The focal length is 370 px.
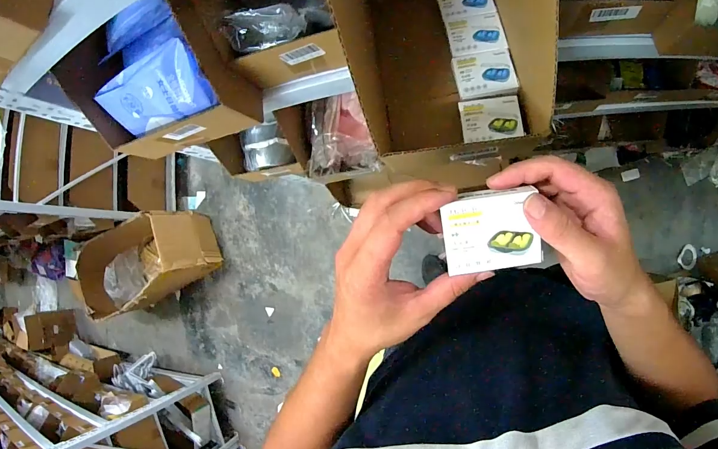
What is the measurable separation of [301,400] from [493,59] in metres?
0.39

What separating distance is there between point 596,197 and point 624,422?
0.16 m

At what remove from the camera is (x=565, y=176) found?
8.10 inches

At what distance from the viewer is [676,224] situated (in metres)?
1.10

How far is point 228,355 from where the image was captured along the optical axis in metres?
1.64

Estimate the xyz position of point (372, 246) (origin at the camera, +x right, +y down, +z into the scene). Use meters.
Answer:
(0.008, 0.013, 0.224)

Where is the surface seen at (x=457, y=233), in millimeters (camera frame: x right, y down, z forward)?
(61, 6, 224)

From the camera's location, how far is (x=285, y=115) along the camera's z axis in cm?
55.0

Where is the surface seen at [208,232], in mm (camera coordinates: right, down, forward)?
(-649, 38, 1496)

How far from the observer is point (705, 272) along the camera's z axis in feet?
3.16

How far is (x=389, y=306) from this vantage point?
0.24m

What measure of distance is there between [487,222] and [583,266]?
6.6cm

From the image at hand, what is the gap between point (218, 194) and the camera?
161.5cm

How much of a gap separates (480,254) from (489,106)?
186 millimetres

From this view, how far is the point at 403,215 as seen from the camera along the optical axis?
8.51 inches

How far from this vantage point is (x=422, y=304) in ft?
0.80
